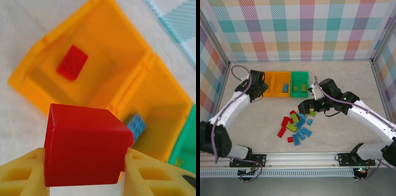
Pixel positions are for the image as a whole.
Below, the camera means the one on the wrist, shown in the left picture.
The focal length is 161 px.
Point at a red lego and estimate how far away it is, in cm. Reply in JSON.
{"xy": [84, 142], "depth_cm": 7.2}
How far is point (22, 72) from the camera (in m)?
0.190
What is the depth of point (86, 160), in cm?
7.4
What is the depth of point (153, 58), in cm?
24.6
